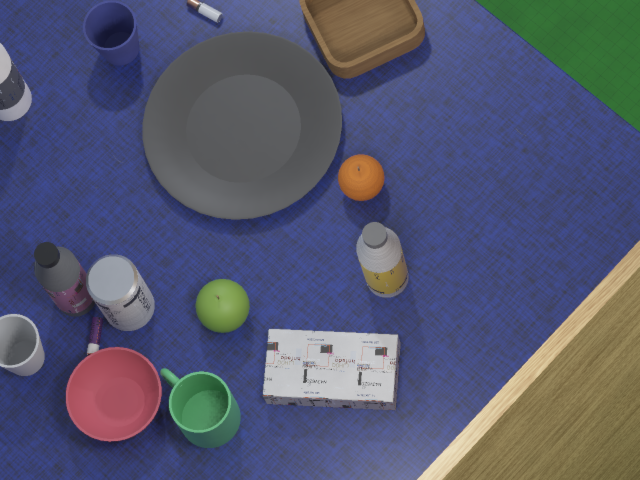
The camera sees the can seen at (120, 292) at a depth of 3.0 m.
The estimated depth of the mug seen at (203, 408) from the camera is 3.0 m.
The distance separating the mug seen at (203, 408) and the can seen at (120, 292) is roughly 0.2 m.
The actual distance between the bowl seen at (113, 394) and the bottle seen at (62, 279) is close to 0.2 m.
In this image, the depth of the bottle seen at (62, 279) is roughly 3.0 m.
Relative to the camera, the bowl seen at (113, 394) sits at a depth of 3.1 m.
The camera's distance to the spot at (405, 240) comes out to 3.1 m.
